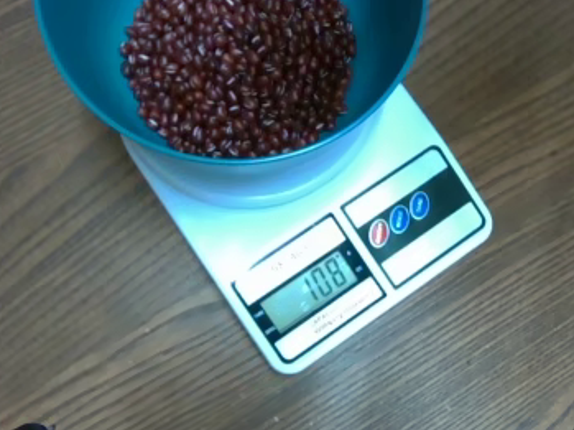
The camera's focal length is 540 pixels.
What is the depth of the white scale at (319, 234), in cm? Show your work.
Actual span ≈ 15.0 cm
Edges: (203, 262), (423, 115)
Span in the image = √((423 - 203)² + (262 - 115)²) = 265 px
Distance from the camera = focal length · actual span / span in the image = 540 · 15.0 / 265 = 30.6 cm
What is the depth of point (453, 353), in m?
0.310
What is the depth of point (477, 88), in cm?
33.7
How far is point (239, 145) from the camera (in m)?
0.263
